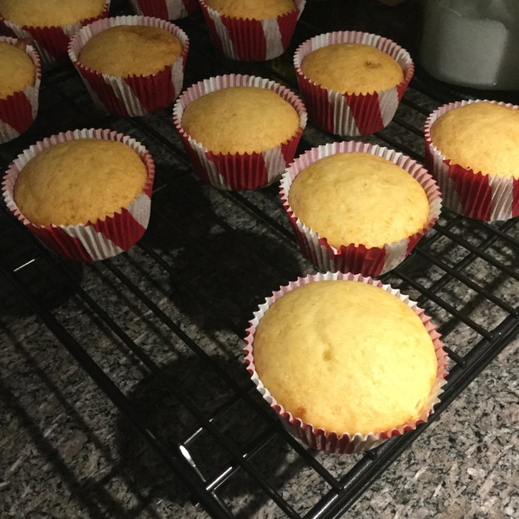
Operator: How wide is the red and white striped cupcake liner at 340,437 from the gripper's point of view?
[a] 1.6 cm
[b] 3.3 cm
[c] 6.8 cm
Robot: c
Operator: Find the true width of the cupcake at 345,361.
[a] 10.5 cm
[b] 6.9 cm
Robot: b
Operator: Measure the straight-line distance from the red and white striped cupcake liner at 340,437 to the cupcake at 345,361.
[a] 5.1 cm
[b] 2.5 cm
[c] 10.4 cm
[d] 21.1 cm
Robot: b
